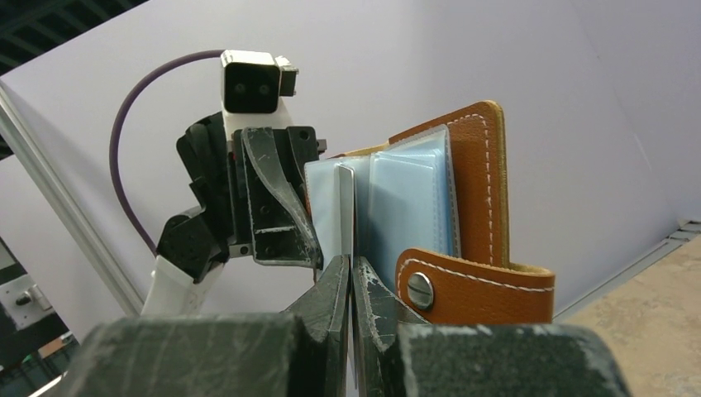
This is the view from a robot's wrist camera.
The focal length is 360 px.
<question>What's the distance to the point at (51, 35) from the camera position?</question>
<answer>98.3 in from the camera.</answer>
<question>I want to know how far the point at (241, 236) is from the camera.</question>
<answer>Roughly 10.6 in.</answer>
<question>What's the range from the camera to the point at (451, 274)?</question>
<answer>That's 3.9 in.</answer>
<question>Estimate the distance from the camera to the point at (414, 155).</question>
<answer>Close to 4.7 in.</answer>
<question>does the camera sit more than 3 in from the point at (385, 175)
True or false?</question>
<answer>True.</answer>
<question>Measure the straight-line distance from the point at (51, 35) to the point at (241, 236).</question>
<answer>128.6 in or so.</answer>
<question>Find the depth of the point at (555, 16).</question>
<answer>I'd estimate 28.5 in.</answer>
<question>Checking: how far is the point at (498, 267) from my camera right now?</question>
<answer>The point at (498, 267) sits about 3.8 in away.</answer>
